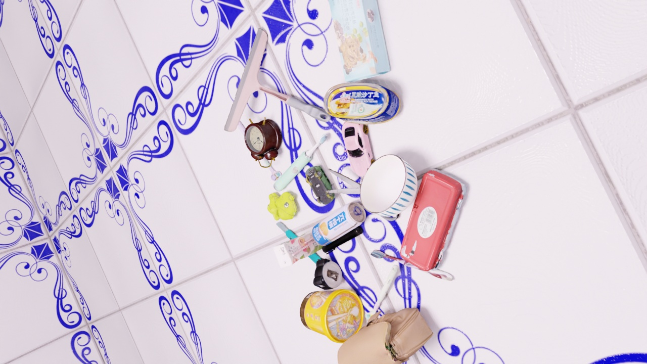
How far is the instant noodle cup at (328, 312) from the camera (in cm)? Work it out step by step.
Edges: (299, 315), (364, 315)
Actual span ≈ 15.0 cm
Span in the image = 364 - 299 = 65 px
Focal length ≈ 460 px
Distance = focal length * actual span / span in the image = 460 * 15.0 / 65 = 106.2 cm
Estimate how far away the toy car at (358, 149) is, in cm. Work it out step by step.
Edges: (352, 123), (362, 177)
Actual span ≈ 11.3 cm
Span in the image = sqrt((362 - 352)^2 + (177 - 123)^2) = 55 px
Distance = focal length * actual span / span in the image = 460 * 11.3 / 55 = 94.5 cm
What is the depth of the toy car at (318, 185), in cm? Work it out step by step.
Edges: (310, 166), (330, 202)
Actual span ≈ 9.2 cm
Span in the image = sqrt((330 - 310)^2 + (202 - 166)^2) = 41 px
Distance = focal length * actual span / span in the image = 460 * 9.2 / 41 = 103.2 cm
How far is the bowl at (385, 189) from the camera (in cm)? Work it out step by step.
Edges: (388, 154), (388, 217)
Actual span ≈ 11.9 cm
Span in the image = 217 - 154 = 63 px
Distance = focal length * actual span / span in the image = 460 * 11.9 / 63 = 86.9 cm
